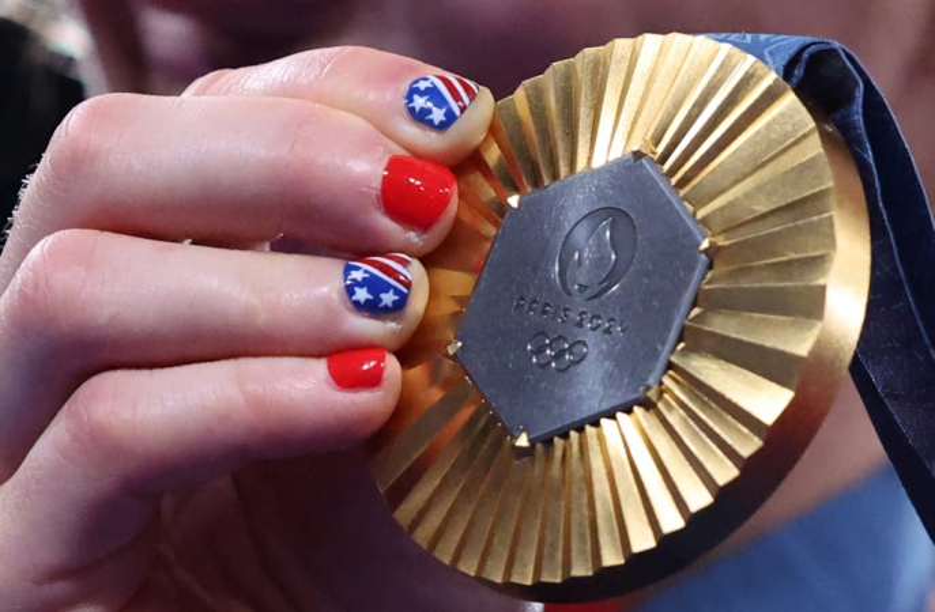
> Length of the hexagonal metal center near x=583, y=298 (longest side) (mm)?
It measures roughly 43 millimeters.
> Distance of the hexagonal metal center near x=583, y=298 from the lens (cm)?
Somewhere near 16.6 centimeters.
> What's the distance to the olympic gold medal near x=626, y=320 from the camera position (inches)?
6.3 inches, roughly.
